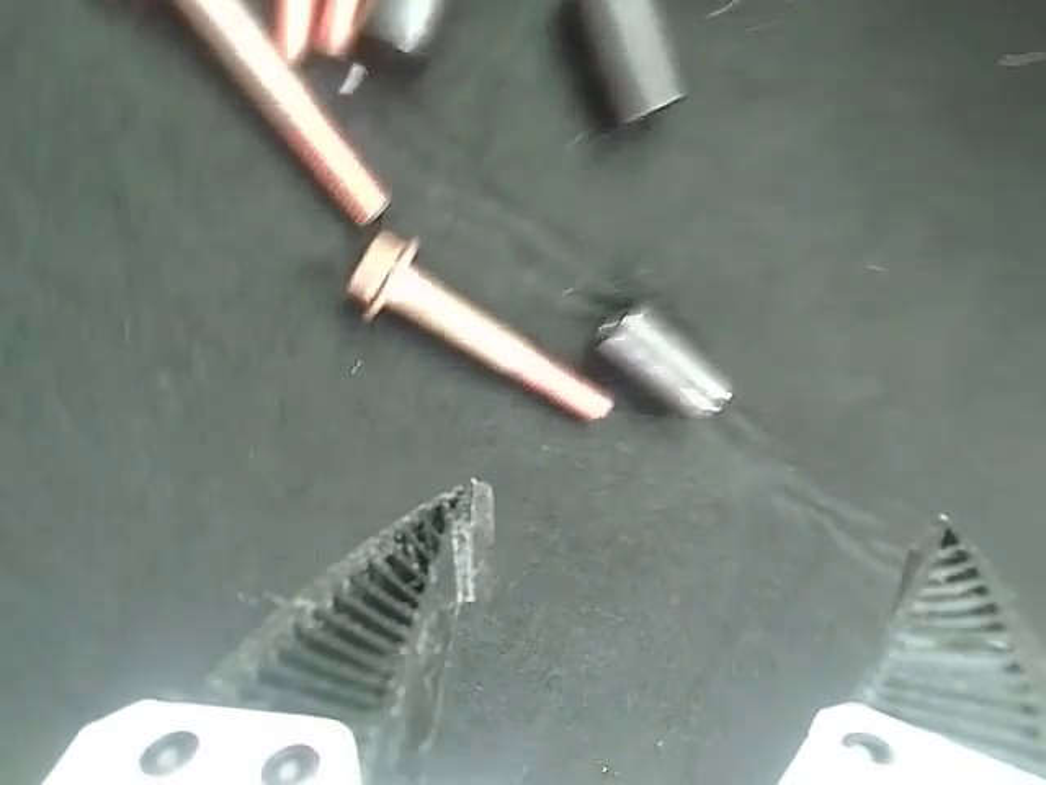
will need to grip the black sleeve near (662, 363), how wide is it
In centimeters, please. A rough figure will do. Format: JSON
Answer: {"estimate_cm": 2}
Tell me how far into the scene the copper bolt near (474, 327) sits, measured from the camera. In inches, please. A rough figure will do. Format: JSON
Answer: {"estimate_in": 8}
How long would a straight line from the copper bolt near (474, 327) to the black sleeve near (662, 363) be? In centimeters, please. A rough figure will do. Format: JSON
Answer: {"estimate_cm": 5}
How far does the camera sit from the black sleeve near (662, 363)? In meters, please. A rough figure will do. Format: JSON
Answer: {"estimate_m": 0.20}
